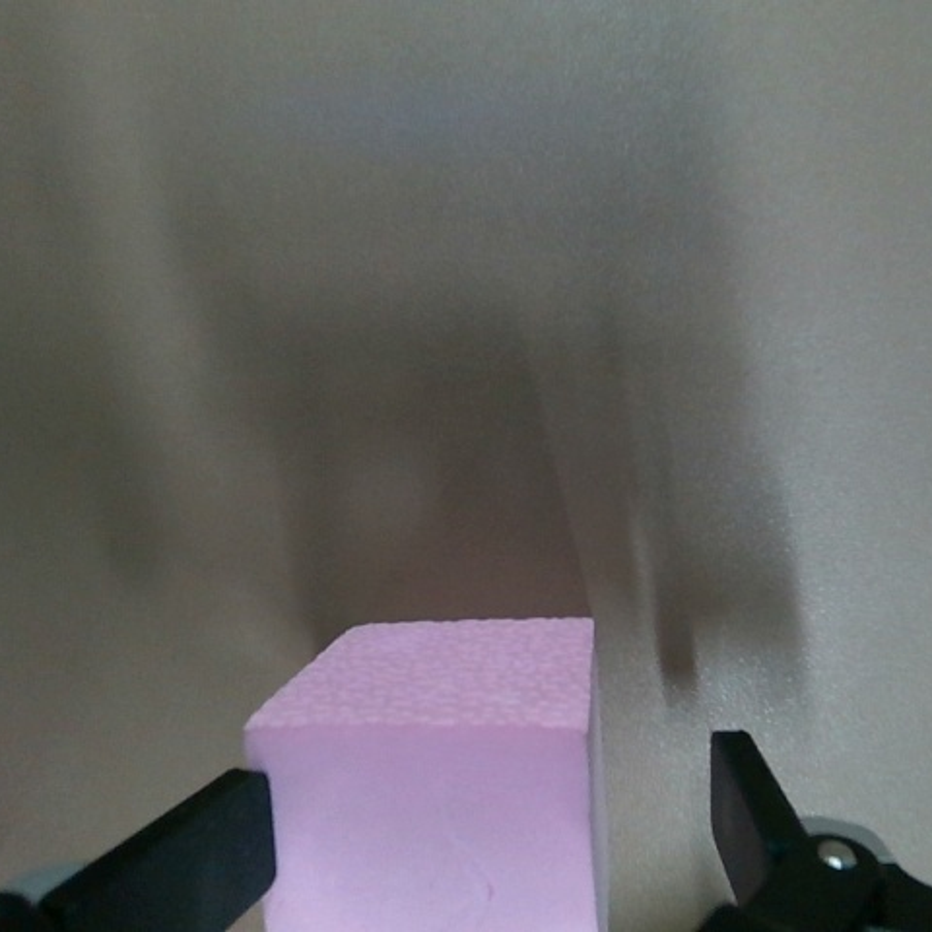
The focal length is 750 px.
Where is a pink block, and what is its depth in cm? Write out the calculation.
Position in the image: (426, 756)
Edge pixels: (271, 781), (595, 774)
Size in the image = √((595 − 271)² + (781 − 774)²) = 324 px
Actual size ≈ 5.4 cm
Distance = focal length × actual size ÷ size in the image = 750 × 5.4 ÷ 324 = 12.5 cm
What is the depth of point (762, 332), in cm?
16.9
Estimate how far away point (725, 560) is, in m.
0.17
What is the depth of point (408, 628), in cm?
17.7
